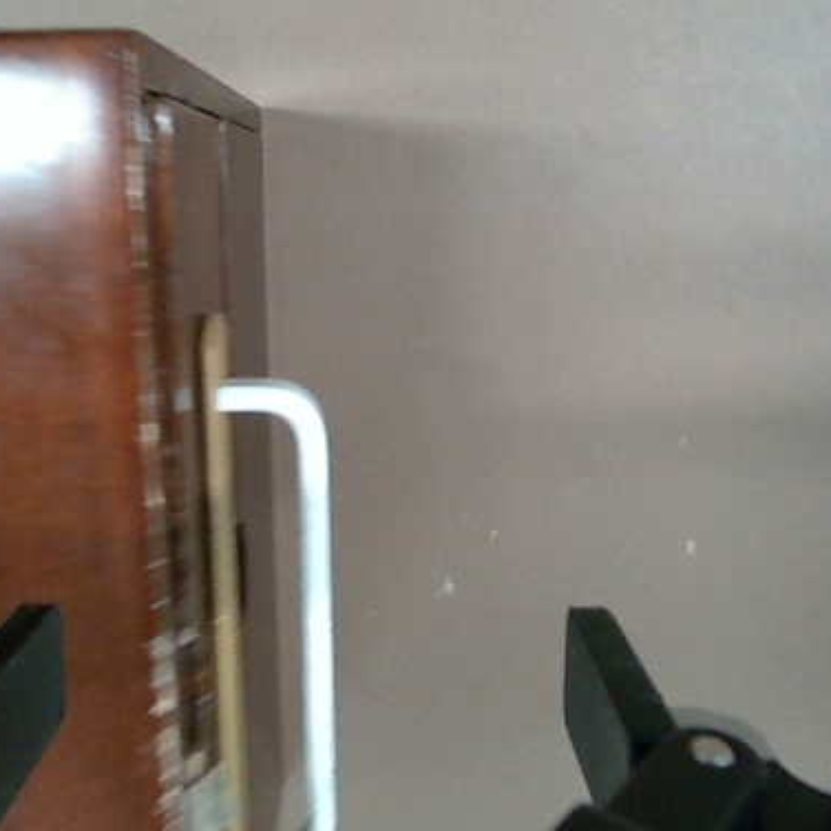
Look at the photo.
[request] fingertips—the handle distance?
[reply] 9.5 centimeters
